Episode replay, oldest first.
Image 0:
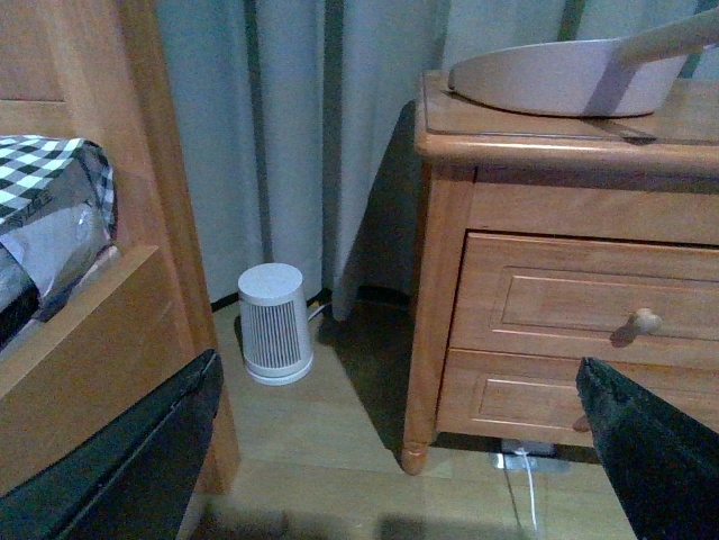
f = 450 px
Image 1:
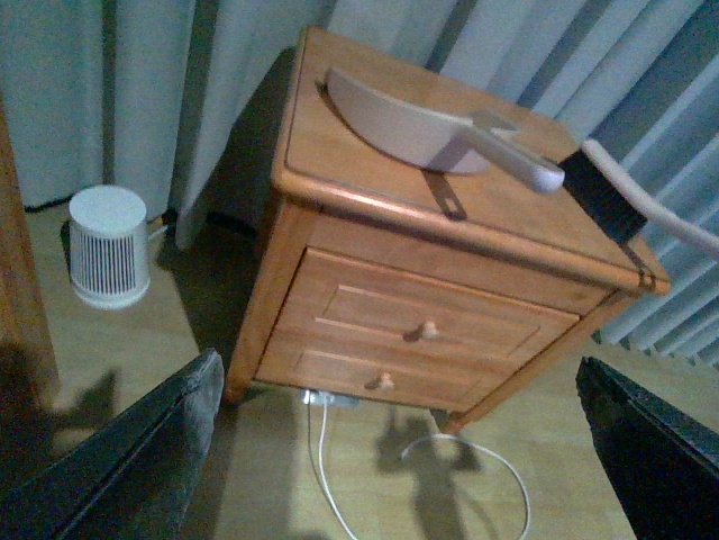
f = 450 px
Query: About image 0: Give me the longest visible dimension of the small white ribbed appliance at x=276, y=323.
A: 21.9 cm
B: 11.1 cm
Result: A
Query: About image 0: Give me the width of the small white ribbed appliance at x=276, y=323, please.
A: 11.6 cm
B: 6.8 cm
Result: A
